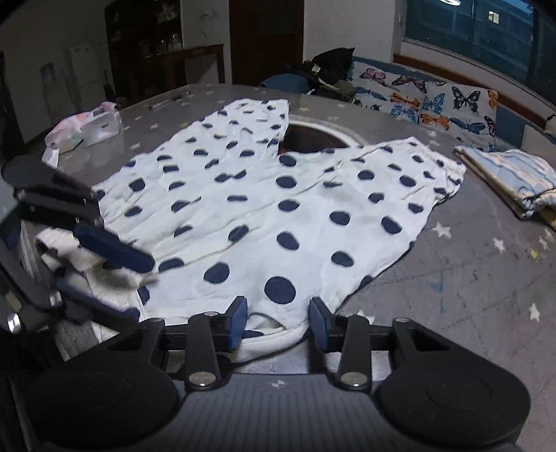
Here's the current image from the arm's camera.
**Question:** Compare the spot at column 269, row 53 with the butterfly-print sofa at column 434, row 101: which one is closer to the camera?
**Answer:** The butterfly-print sofa at column 434, row 101

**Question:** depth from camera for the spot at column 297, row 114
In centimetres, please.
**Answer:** 47.1 cm

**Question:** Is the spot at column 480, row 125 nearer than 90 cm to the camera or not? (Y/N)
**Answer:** N

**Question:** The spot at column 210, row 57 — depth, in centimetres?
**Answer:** 230.4 cm

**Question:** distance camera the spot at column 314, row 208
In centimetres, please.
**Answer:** 24.7 cm

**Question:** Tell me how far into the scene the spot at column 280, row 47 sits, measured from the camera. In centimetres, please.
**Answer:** 196.8 cm

